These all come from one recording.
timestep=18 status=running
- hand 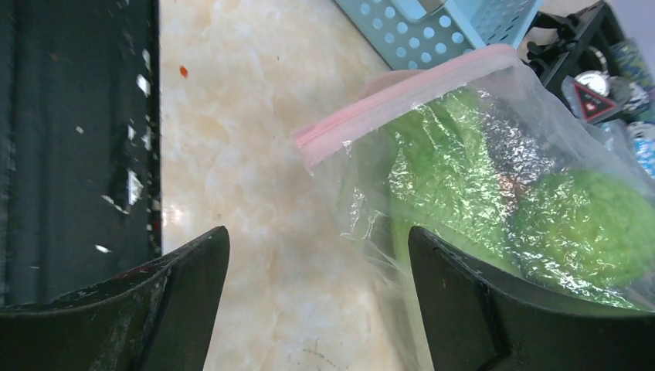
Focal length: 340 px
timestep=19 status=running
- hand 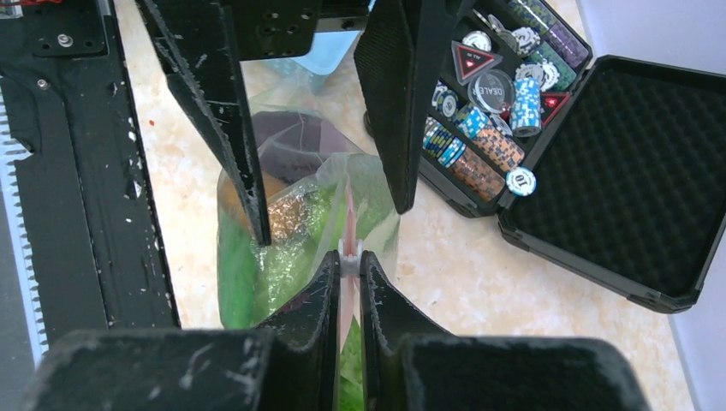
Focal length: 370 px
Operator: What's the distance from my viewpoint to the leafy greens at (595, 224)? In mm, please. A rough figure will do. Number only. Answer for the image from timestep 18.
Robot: 187
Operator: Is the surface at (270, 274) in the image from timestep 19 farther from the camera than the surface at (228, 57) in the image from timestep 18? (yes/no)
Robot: no
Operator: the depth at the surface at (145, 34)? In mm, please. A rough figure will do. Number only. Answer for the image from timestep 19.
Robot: 437
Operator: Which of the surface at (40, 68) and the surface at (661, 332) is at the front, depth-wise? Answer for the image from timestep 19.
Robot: surface at (40, 68)
